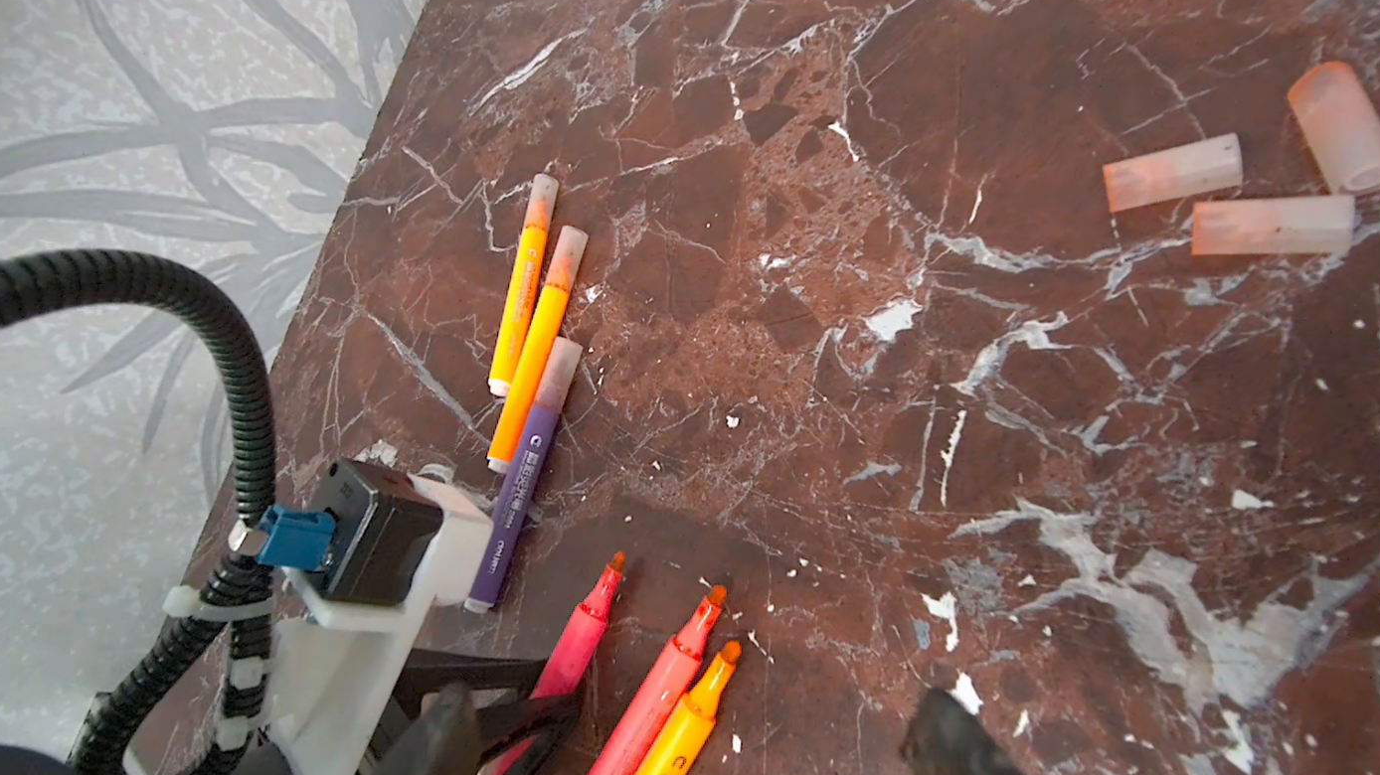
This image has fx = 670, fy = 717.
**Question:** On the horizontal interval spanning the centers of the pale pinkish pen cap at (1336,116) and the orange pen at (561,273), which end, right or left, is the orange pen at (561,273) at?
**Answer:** Left

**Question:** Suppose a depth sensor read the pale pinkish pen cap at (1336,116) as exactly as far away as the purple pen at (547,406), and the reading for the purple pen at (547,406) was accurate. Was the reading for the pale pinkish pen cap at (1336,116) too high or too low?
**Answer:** Too high

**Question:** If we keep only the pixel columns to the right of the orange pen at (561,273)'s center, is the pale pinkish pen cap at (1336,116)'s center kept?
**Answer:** Yes

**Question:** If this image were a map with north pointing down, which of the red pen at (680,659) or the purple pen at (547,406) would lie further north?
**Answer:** The red pen

